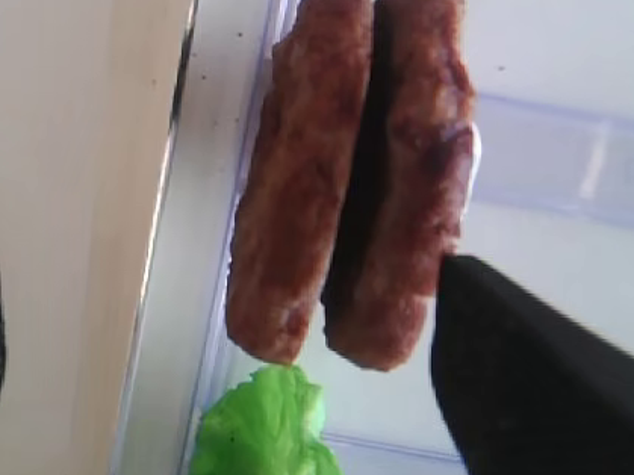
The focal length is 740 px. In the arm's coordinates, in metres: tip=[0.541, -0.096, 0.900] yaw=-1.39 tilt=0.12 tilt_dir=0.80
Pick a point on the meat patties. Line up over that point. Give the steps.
Meat patties: pixel (307, 162)
Spot straight below the gripper: (239, 132)
Gap right in the image ≈ 0.016 m
Gap up in the image ≈ 0.017 m (measured parallel to the ground, though from here the point appears below the landing spot)
Image right, in the arm's axes = (cos(yaw), sin(yaw)) = (cos(-1.39), sin(-1.39)) = (0.180, -0.984)
Image up, in the arm's axes = (-sin(yaw), cos(yaw)) = (0.984, 0.180)
Move = gap right × image right + gap up × image up = 0.016 × (0.180, -0.984) + 0.017 × (0.984, 0.180) = (0.020, -0.013) m
Goal = tip + move = (0.541, -0.096) + (0.020, -0.013) = (0.561, -0.109) m
Length of the move = √(0.020² + (-0.013)²) = 0.024 m
Lined up already (within 0.02 m)? 0.024 ≥ 0.02, so no
